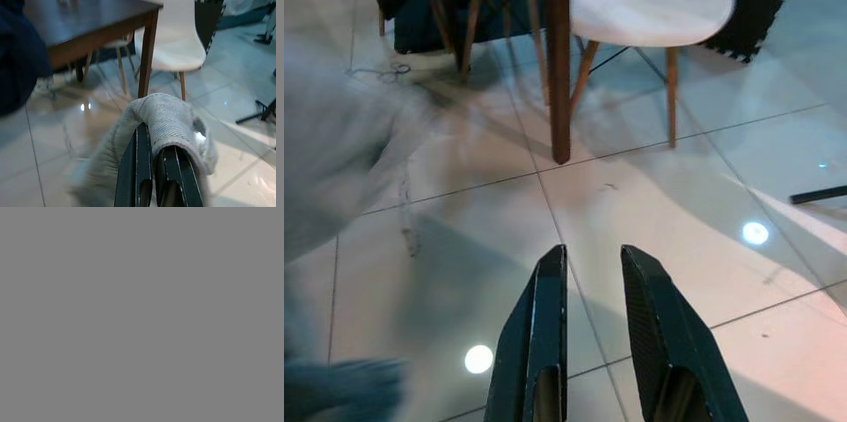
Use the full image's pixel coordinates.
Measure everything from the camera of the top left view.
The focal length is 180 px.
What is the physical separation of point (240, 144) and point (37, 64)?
118.2 cm

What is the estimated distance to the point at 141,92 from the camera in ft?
3.355

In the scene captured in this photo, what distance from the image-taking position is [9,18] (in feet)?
1.020

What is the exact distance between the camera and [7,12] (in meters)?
0.310

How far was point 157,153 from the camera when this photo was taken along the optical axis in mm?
77

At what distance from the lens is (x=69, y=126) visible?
1.110 metres

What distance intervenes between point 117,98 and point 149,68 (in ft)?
1.566

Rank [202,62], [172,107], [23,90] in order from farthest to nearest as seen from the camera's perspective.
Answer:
[202,62] > [23,90] > [172,107]

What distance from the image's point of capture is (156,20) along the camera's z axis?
2.522ft

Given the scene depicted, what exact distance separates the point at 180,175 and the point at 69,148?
105.1 centimetres

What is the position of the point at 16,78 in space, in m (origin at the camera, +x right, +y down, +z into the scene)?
(-0.246, -0.047, 0.349)

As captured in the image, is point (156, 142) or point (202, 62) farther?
point (202, 62)

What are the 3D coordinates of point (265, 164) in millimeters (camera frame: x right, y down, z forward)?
(735, 365, 1025)

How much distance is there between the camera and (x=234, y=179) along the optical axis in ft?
3.114

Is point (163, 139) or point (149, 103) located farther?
point (149, 103)

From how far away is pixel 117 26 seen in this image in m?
0.567

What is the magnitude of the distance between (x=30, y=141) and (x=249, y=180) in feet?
4.083
